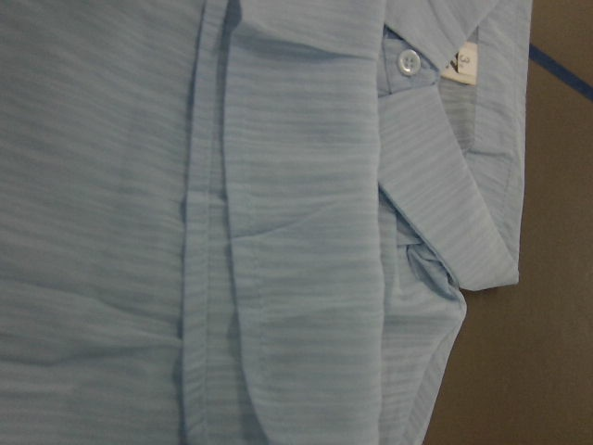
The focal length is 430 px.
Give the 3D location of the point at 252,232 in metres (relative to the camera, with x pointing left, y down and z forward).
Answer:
(0.017, 0.004, 0.162)

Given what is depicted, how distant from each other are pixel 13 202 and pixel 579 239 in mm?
283

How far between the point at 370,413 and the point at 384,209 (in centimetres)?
8.5

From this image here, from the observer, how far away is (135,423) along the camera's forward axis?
0.141 metres

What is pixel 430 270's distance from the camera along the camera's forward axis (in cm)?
19.9

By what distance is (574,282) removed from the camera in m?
0.247

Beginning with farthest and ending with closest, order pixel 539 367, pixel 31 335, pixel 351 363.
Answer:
pixel 539 367 → pixel 351 363 → pixel 31 335

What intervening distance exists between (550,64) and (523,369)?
18.0cm

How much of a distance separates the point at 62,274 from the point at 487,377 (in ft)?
0.636

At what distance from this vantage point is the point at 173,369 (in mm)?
147

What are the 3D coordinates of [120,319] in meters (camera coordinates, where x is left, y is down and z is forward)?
(0.059, 0.033, 0.142)

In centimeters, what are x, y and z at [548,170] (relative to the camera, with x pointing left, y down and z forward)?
(-14.6, -3.0, 24.8)

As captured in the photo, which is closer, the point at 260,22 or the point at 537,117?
the point at 260,22

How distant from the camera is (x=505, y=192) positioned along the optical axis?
0.752ft

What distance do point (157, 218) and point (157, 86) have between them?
0.048 meters

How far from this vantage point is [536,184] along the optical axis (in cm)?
24.2

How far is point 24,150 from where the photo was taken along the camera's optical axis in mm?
135

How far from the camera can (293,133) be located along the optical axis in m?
0.174

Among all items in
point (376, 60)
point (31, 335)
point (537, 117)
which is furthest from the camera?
point (537, 117)

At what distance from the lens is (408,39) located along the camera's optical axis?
207 millimetres

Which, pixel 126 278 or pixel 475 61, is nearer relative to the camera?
pixel 126 278

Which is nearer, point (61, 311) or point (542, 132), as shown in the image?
point (61, 311)

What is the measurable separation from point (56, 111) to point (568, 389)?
0.914 feet
